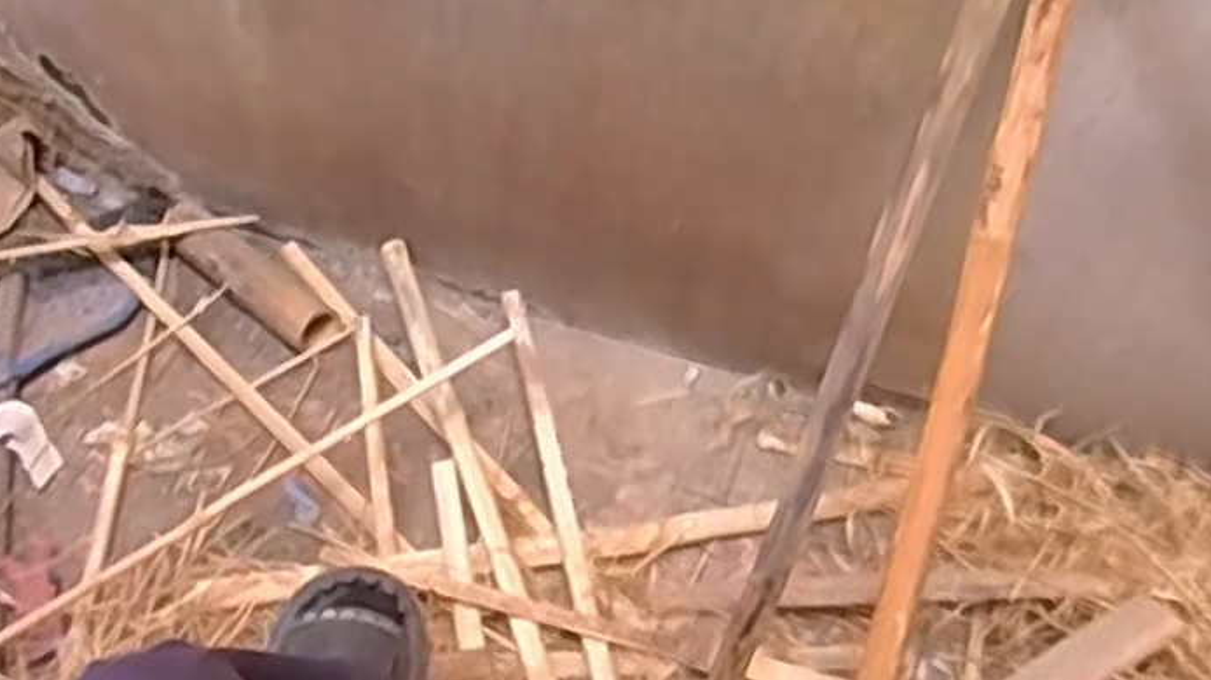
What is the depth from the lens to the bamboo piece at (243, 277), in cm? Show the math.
Opposite edges: (173, 207), (329, 337)
Actual size across the view ≈ 22.3 cm
Apparent size = √((329 - 173)² + (337 - 207)²) = 203 px
Focal length ≈ 1200 px
Depth = focal length × actual size / apparent size = 1200 × 22.3 / 203 = 131.8 cm
